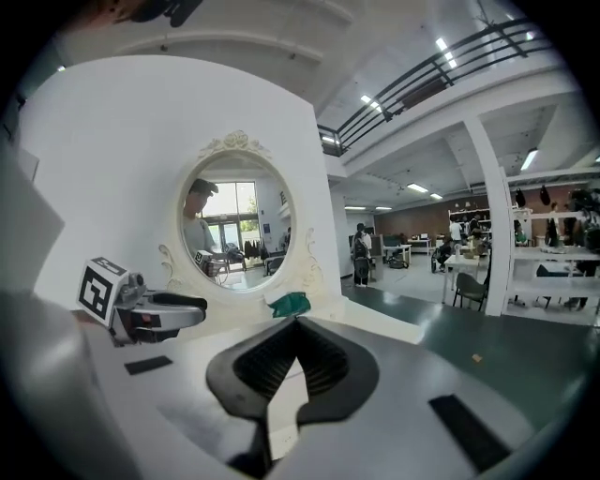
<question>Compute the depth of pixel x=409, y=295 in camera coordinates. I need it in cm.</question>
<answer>Depth: 225.8 centimetres.</answer>
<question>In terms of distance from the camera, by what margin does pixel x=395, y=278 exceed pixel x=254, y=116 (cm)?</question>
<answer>It's 275.8 centimetres farther away.</answer>
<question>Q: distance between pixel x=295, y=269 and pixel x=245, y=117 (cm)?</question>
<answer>They're about 74.2 centimetres apart.</answer>
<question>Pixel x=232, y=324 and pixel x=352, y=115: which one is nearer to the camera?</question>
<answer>Going with pixel x=232, y=324.</answer>
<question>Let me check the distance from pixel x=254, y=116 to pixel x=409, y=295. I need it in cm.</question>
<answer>Somewhere around 331.5 centimetres.</answer>
